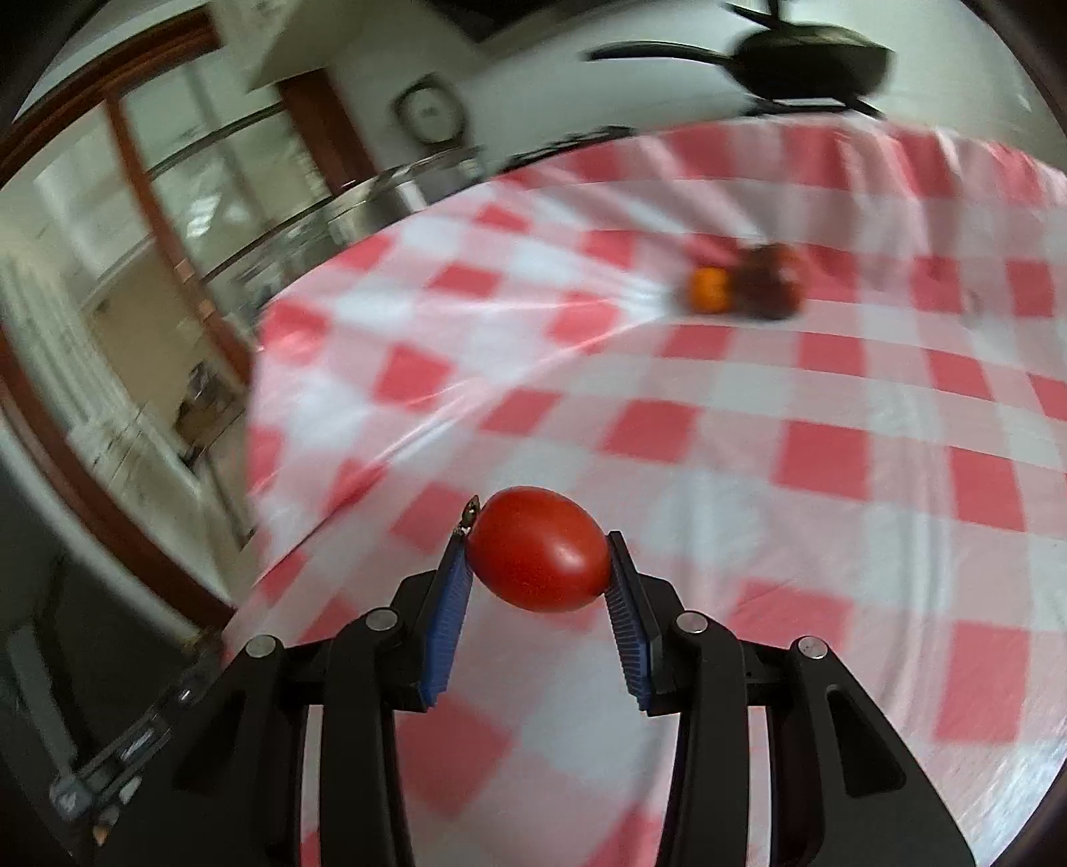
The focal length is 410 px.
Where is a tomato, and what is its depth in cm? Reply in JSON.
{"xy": [535, 546], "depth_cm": 9.7}
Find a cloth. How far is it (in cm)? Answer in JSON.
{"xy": [850, 473], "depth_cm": 17.4}
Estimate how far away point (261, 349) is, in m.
0.282
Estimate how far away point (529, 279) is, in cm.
35.5
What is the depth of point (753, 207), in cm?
28.4
